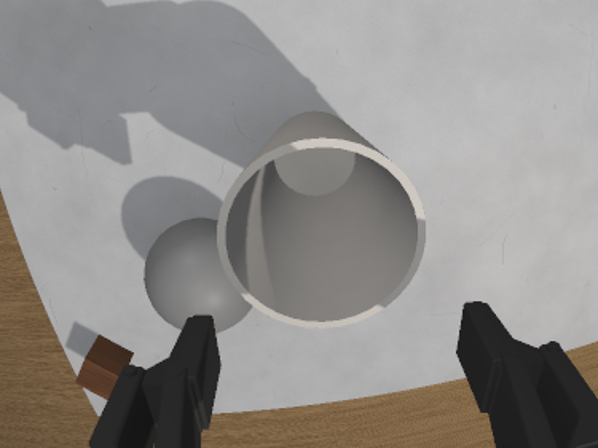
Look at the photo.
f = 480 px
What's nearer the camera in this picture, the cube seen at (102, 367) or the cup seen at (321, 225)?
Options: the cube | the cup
the cup
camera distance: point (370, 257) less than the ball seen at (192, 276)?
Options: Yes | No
Yes
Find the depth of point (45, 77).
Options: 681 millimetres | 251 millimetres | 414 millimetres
251 millimetres
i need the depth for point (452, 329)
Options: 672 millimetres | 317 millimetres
317 millimetres
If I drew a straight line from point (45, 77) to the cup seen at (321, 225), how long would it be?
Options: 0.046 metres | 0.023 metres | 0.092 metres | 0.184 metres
0.184 metres
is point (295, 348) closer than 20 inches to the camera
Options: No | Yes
Yes
